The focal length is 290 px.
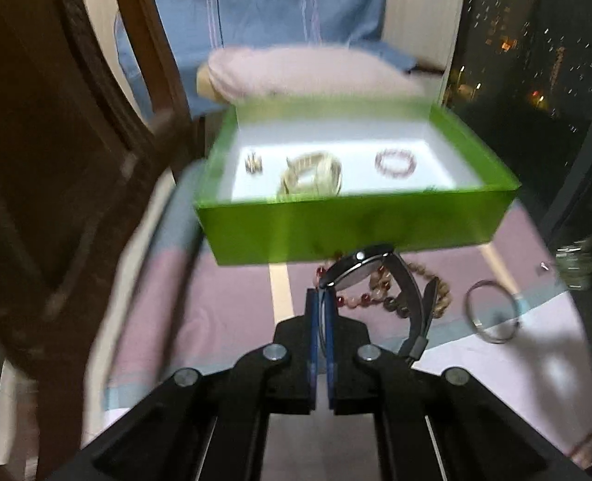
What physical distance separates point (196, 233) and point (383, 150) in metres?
0.265

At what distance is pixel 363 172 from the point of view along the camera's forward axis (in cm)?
33.2

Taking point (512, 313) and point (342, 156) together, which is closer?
point (512, 313)

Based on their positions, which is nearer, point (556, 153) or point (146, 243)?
point (146, 243)

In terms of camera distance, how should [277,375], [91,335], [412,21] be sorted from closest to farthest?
[277,375]
[91,335]
[412,21]

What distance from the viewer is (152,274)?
0.650ft

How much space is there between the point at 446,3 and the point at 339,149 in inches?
40.02

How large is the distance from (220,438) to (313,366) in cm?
3.6

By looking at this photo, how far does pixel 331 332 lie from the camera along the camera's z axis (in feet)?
0.301

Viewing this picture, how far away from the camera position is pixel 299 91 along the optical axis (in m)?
0.358

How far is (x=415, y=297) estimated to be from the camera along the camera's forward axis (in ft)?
0.405

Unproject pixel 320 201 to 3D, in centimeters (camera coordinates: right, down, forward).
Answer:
(1.7, -2.7, 19.7)

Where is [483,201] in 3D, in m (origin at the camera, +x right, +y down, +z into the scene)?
(0.160, -0.031, 0.203)

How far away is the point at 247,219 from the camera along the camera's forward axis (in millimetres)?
207

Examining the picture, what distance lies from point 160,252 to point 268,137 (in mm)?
224

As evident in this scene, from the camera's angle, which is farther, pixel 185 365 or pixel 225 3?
pixel 225 3

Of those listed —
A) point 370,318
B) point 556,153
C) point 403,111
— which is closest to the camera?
point 370,318

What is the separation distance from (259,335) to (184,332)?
59 millimetres

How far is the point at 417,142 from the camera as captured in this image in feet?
1.214

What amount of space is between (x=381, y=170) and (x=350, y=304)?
0.190 meters

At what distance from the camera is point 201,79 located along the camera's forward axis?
0.411 meters

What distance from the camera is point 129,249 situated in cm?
18.0

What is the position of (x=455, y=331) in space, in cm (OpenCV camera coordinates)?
(12.4, 7.4, 19.1)
